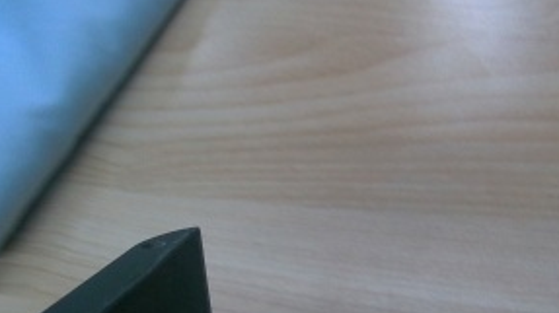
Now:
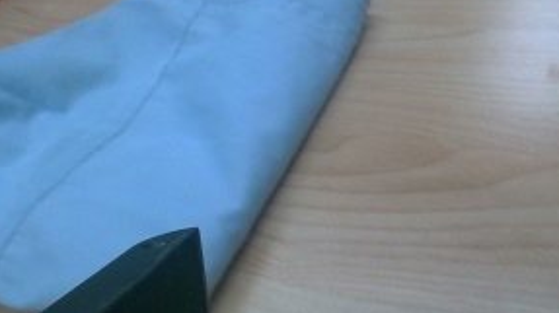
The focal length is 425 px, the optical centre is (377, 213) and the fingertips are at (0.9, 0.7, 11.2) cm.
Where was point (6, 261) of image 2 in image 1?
out of view
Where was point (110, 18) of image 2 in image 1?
out of view
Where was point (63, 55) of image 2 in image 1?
out of view
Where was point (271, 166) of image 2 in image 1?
[103, 62]
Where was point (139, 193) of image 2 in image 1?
out of view
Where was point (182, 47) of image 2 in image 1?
out of view
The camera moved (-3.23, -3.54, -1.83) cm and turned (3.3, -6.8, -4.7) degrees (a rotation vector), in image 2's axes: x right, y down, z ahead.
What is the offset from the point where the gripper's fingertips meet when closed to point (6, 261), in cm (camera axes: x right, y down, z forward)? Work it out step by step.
In image 1: out of view, so can't triangulate
Depth ≈ 16.8 cm
Right of the camera = (x - centre x) · depth / focal length = (6 - 377) · 16.8 / 425 = -14.7 cm
Down from the camera = (y - centre y) · depth / focal length = (261 - 213) · 16.8 / 425 = 1.9 cm
Offset = (right, down, depth) - fingertips = (-14.7, 1.9, 16.8) - (0.9, 0.7, 11.2) = (-15.6, 1.2, 5.6) cm
Would closing now pinch that exact spot? no
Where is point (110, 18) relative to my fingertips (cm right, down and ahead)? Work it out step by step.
In image 1: out of view, so can't triangulate
Depth ≈ 24.6 cm
Right of the camera ≈ -15.6 cm
Down from the camera ≈ -11.4 cm
Offset = (right, down, depth) - fingertips = (-15.6, -11.4, 24.6) - (0.9, 0.7, 11.2) = (-16.5, -12.1, 13.4) cm
Would closing now pinch that exact spot? no
